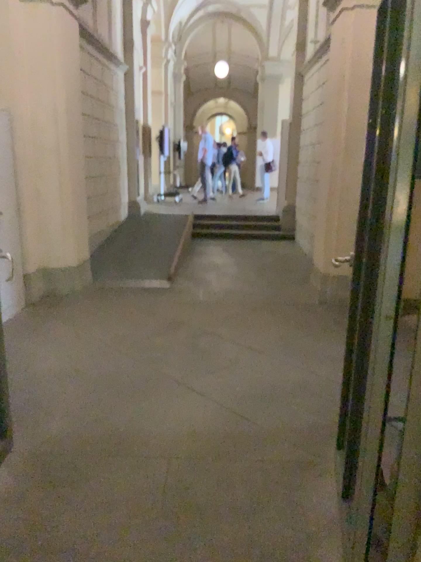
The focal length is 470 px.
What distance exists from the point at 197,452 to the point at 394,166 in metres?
1.75

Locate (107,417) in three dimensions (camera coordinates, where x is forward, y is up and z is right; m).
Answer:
(2.76, -0.83, -0.60)

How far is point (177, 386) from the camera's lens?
10.3ft

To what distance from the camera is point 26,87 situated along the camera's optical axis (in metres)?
4.44

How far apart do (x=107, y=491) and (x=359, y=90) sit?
13.7 ft

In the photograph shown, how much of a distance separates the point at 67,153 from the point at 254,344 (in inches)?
112

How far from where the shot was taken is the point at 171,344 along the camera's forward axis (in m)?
3.87

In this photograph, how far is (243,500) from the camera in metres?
2.10

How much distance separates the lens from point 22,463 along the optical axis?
7.64 ft

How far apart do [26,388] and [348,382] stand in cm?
207

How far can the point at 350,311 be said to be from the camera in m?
2.24

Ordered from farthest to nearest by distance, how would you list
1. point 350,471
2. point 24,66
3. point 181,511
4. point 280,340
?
point 24,66 → point 280,340 → point 181,511 → point 350,471

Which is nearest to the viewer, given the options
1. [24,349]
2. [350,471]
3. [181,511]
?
[350,471]

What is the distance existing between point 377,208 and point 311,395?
6.08 feet

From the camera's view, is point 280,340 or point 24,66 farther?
point 24,66

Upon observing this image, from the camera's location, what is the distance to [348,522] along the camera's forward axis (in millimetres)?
1648

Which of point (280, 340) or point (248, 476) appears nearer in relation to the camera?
point (248, 476)

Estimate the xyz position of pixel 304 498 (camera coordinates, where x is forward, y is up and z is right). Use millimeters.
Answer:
(2119, -1000, 426)

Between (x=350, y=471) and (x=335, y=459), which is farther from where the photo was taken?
(x=335, y=459)

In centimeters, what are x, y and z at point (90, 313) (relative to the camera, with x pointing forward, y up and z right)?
(456, -38, -115)

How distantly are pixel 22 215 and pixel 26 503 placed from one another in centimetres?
311

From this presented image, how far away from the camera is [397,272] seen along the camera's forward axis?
1.38 metres

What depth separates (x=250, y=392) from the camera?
308 centimetres
